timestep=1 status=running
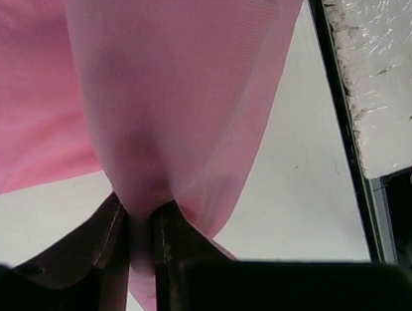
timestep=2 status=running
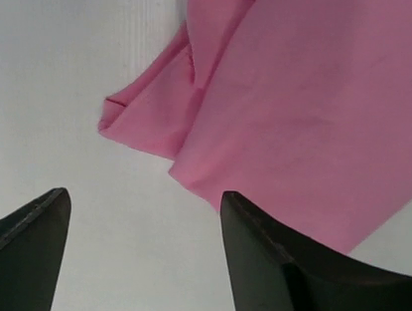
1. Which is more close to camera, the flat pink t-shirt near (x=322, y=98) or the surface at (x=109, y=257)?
The flat pink t-shirt near (x=322, y=98) is closer to the camera.
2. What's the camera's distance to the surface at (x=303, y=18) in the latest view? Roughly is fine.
Looks like 25 centimetres.
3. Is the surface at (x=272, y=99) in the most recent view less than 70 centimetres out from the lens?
Yes
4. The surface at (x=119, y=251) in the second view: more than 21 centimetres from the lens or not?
Yes
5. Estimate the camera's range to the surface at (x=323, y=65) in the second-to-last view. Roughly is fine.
About 29 centimetres from the camera.
